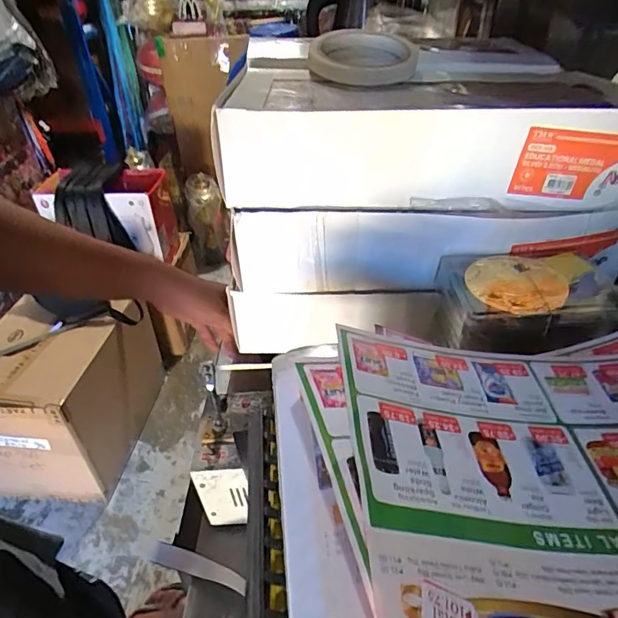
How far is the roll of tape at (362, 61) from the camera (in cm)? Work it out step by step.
Endpoints: (308, 52), (417, 64)
Physical size: about 9.9 cm
Size in pixels = sqrt((417 - 308)^2 + (64 - 52)^2) = 110 px
Focal length: about 460 px
Depth = focal length * physical size / size in pixels = 460 * 9.9 / 110 = 41.4 cm
